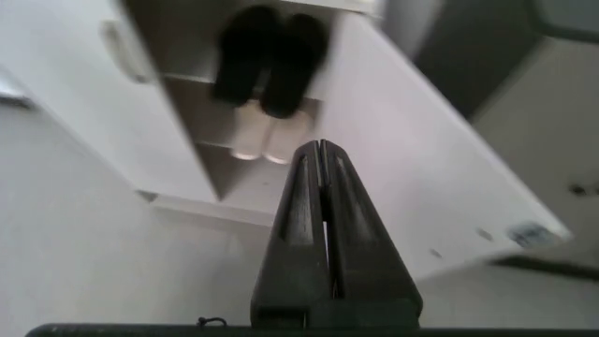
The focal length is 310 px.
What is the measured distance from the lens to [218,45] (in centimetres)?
56.8

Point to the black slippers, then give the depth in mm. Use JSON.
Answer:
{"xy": [271, 61], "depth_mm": 549}

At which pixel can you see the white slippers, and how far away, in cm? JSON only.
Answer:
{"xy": [267, 136], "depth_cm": 73.1}

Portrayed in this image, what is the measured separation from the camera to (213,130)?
0.73 meters

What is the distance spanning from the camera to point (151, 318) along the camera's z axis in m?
0.94

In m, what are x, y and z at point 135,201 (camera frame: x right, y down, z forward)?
(-0.597, 0.125, 1.122)

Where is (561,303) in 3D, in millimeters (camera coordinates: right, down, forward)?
(897, 462, 1023)

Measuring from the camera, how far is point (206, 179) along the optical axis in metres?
0.83

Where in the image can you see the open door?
(411, 168)

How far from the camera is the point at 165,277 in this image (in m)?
1.02

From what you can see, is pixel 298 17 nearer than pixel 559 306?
Yes

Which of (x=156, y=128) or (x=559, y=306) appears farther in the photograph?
(x=559, y=306)

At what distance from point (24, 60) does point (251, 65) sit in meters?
0.37

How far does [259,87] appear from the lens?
0.57 m

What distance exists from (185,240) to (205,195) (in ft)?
0.84

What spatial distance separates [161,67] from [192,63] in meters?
0.05

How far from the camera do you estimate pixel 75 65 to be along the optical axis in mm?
498

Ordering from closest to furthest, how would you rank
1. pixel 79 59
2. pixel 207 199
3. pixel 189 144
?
1. pixel 79 59
2. pixel 189 144
3. pixel 207 199

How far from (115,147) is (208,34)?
0.39 m

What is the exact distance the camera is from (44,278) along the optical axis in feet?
3.28
